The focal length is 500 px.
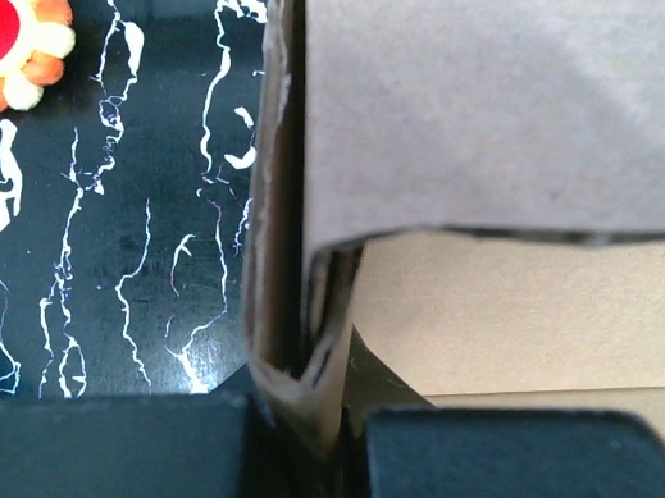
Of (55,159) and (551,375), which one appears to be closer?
(551,375)

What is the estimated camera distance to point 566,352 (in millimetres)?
189

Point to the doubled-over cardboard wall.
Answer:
(286, 261)

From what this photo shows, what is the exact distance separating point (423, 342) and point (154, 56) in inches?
7.01

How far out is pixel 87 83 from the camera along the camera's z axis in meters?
0.231

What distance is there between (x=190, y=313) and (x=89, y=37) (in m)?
0.139

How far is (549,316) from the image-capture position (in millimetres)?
179

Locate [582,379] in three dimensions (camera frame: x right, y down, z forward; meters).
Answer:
(0.101, 0.053, 0.199)

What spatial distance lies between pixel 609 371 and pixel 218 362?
0.523ft

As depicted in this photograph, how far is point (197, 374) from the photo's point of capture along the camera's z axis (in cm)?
21.2

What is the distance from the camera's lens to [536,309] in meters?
0.177

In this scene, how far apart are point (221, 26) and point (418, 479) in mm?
245

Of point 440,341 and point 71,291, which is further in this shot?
point 71,291

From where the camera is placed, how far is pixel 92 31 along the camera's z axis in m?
0.235

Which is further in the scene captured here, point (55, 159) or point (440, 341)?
point (55, 159)

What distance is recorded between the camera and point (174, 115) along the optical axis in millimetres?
229

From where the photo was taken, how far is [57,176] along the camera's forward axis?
0.735 ft

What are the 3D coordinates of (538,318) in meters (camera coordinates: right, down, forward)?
(0.074, 0.025, 0.179)
